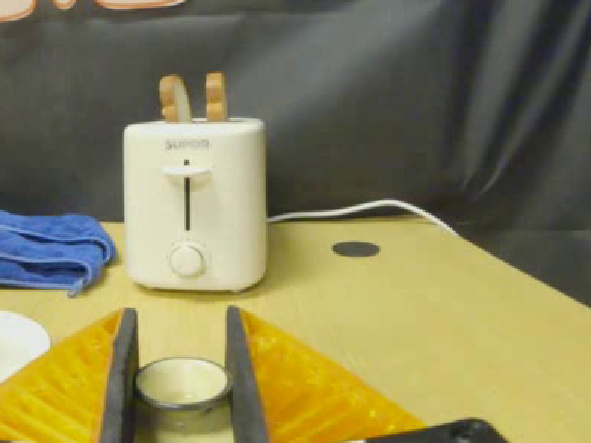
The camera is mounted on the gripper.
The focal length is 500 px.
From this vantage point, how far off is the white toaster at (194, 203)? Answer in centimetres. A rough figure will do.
The camera is 42 centimetres from the white toaster at (194, 203).
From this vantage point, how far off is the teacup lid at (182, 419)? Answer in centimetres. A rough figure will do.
The camera is 12 centimetres from the teacup lid at (182, 419).
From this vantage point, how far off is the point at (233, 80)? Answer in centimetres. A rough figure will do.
The camera is 71 centimetres from the point at (233, 80).
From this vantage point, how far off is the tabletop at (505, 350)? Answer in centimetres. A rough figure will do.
The camera is 33 centimetres from the tabletop at (505, 350).
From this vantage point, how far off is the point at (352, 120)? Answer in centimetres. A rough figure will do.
The camera is 69 centimetres from the point at (352, 120).
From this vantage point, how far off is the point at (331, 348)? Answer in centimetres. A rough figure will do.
The camera is 36 centimetres from the point at (331, 348).
